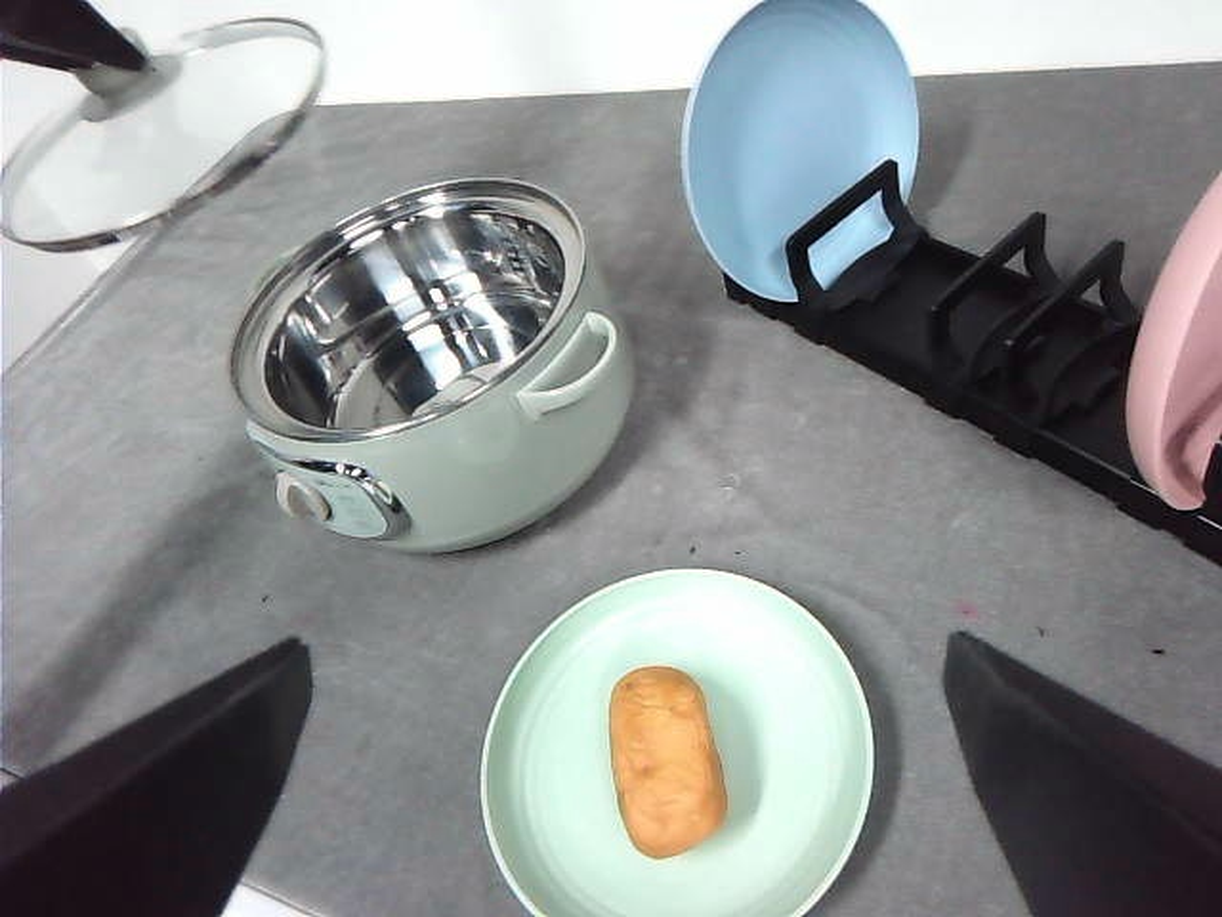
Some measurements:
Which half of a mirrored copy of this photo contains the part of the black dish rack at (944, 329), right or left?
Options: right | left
left

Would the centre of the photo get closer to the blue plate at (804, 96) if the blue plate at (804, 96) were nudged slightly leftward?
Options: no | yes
yes

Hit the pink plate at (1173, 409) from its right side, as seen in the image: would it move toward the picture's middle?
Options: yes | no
yes

